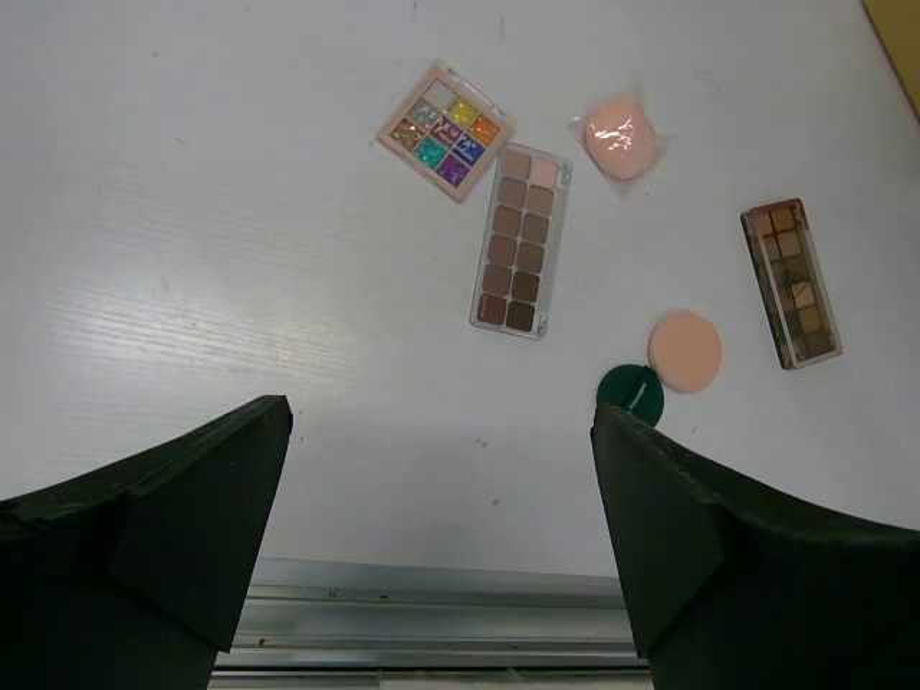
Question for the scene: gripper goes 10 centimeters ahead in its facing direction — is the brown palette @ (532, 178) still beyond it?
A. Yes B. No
A
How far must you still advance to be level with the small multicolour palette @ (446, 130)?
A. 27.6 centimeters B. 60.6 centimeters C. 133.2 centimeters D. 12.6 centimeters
A
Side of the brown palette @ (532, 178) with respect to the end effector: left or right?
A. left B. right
B
